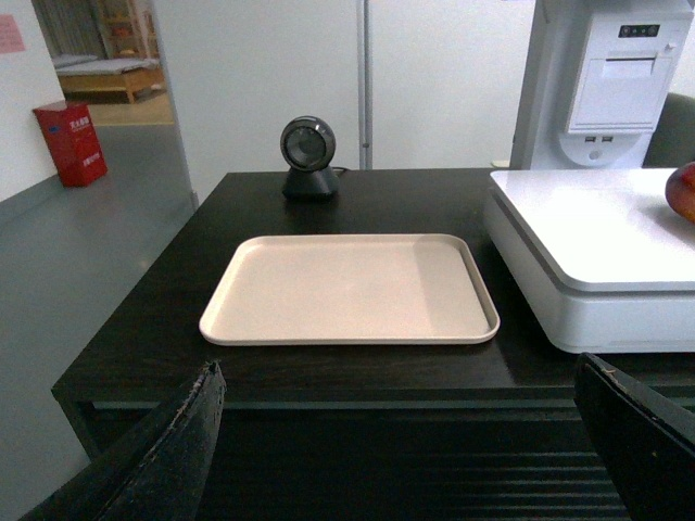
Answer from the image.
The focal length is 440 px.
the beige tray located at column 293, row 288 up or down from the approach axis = down
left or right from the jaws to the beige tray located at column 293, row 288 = left
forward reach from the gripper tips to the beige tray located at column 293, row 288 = 14 inches
